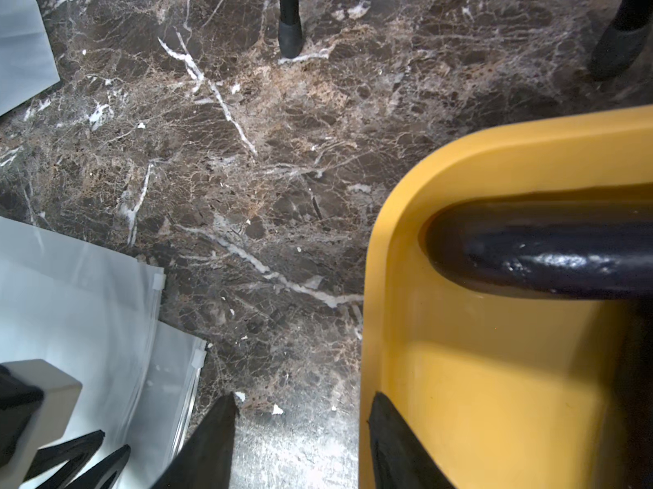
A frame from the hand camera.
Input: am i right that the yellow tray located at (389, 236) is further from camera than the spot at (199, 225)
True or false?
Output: False.
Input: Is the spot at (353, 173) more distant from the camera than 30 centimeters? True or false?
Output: False.
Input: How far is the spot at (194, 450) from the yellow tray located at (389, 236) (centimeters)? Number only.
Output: 9.1
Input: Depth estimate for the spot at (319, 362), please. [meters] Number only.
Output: 0.178
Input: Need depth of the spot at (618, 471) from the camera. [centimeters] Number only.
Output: 14.3
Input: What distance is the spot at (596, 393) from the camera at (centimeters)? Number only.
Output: 15.0
